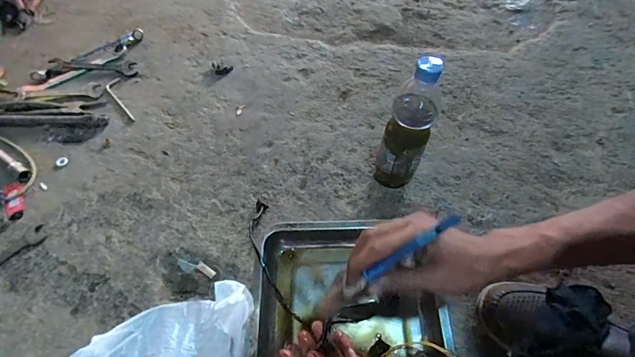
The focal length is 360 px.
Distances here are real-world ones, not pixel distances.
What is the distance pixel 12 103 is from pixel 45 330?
0.433m

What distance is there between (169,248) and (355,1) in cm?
73.1

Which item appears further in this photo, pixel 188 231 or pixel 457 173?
pixel 457 173

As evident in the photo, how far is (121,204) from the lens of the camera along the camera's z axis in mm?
607

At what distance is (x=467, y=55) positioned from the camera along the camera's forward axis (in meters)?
0.806

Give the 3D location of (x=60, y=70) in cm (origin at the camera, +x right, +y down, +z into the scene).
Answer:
(-51.6, -21.6, 73.1)

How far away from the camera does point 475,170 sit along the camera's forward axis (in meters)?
0.653

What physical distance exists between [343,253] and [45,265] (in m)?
0.450

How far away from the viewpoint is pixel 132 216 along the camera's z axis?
599 mm

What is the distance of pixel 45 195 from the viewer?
61.0cm

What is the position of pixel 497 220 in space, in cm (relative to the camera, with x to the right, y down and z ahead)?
(29.8, 7.0, 60.3)

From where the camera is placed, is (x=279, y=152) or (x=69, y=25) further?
(x=69, y=25)

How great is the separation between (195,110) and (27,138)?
29.6 centimetres

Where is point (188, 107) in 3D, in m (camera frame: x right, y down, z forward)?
(-0.254, -0.140, 0.719)

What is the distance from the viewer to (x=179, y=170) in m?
0.647

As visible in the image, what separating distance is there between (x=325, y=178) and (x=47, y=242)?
452mm

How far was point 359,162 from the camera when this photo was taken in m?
0.666

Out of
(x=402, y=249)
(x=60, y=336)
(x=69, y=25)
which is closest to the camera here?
(x=402, y=249)

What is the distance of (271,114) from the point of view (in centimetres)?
71.9

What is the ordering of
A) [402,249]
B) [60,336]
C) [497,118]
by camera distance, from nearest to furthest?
[402,249] → [60,336] → [497,118]

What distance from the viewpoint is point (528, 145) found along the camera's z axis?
0.680 meters

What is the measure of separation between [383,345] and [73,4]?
992 millimetres

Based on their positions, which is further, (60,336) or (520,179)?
(520,179)
